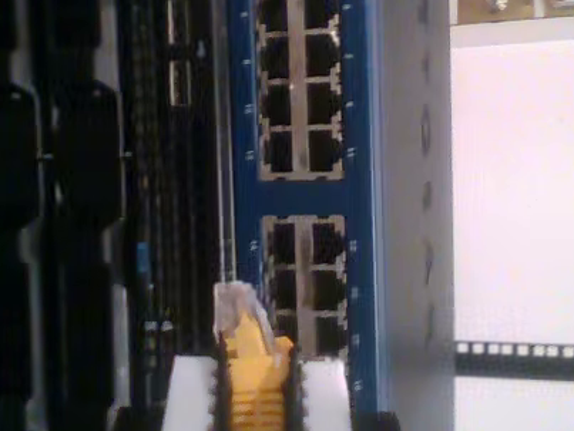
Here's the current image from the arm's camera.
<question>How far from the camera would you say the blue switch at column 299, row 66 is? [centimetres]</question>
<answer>25.8</answer>
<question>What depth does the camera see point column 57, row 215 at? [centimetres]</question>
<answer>27.0</answer>
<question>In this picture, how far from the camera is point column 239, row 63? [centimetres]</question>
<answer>26.1</answer>
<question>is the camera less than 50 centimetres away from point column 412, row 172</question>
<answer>Yes</answer>
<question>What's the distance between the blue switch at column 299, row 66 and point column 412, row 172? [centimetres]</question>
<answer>8.7</answer>
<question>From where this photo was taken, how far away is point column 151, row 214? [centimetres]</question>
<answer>26.3</answer>
